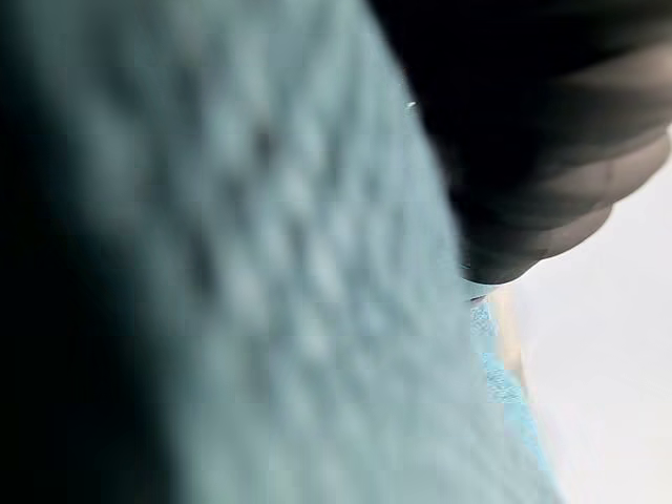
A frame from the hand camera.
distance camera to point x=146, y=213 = 7cm
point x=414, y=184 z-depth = 7cm
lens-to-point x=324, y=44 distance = 5cm
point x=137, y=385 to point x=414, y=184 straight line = 7cm
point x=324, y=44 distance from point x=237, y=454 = 7cm
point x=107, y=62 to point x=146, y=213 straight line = 3cm
